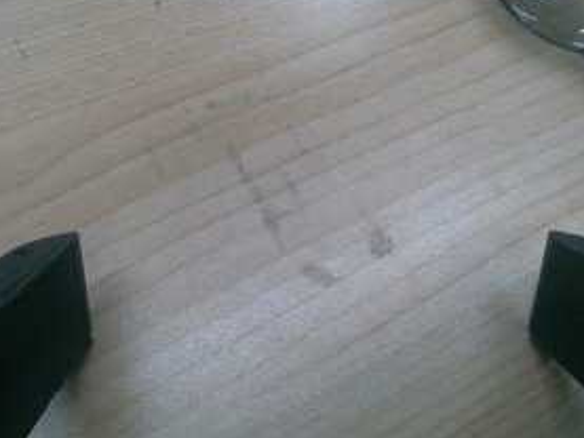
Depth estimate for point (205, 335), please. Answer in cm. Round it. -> Roughly 10 centimetres.
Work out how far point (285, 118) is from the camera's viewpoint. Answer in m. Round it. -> Roughly 0.12 metres.
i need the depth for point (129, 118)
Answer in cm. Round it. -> Roughly 12 centimetres.
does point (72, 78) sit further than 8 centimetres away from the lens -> Yep.
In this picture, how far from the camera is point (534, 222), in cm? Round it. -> Roughly 12 centimetres.
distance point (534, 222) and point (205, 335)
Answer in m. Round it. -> Roughly 0.08 metres.
